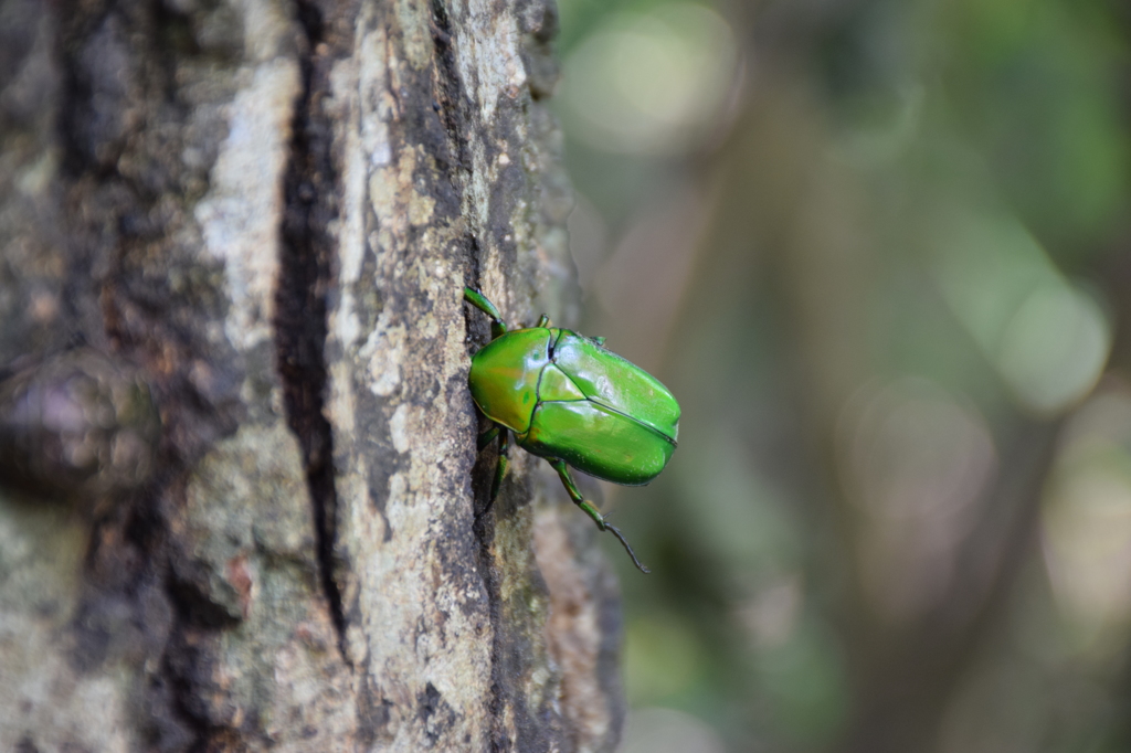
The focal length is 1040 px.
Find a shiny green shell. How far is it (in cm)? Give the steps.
Pixel: (577, 404)
Edges: (475, 354), (674, 449)
Span in pixels = √((674 − 475)² + (449 − 354)²) = 221 px
True span ≈ 2.3 cm
Depth = focal length × true span ÷ span in pixels = 1040 × 2.3 ÷ 221 = 10.8 cm
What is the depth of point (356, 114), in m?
0.090
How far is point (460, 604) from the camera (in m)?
0.098
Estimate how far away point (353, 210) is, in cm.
8.9
